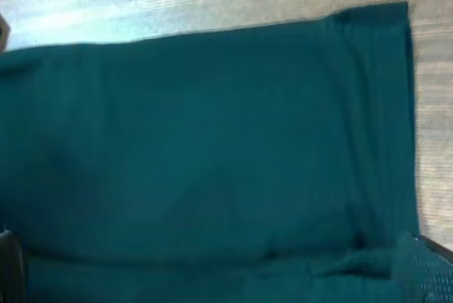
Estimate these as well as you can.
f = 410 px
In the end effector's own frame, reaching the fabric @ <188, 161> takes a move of 2.3 cm to the left, 8.5 cm down and 17.1 cm forward.
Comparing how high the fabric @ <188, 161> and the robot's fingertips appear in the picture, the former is higher.
